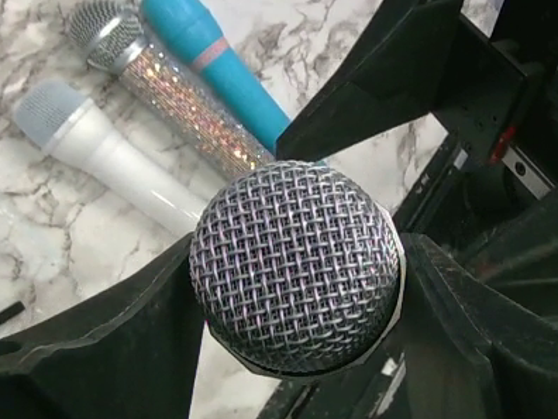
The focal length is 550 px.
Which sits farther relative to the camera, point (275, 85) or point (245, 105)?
point (275, 85)

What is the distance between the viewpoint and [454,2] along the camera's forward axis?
19.4 centimetres

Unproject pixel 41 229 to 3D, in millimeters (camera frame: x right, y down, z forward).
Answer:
(-162, 13, 395)

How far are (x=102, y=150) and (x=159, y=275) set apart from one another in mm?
294

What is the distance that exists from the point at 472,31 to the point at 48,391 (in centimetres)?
19.2

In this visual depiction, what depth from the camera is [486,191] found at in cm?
55.7

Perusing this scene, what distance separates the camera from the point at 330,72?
542mm

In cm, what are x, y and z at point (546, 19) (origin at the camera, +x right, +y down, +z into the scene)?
(9.6, -6.8, 18.6)

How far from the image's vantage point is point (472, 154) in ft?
0.747

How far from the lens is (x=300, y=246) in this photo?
10.5 centimetres

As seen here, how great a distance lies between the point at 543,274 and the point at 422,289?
0.077m

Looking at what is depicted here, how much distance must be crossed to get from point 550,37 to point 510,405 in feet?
0.551

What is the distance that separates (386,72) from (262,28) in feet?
1.093

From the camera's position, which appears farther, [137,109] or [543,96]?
[137,109]

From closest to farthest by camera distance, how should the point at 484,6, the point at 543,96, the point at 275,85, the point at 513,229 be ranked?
1. the point at 513,229
2. the point at 543,96
3. the point at 275,85
4. the point at 484,6

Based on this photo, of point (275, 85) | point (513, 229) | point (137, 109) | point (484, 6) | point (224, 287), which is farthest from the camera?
point (484, 6)

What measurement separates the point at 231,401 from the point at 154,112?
23.3 centimetres

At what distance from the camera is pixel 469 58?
0.685 feet

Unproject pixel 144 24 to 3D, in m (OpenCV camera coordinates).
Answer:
(-0.108, -0.150, 0.451)

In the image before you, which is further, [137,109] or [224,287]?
[137,109]

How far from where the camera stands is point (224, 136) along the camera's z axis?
1.425 ft

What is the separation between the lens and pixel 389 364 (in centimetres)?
50.8

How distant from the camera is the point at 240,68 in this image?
0.454 m
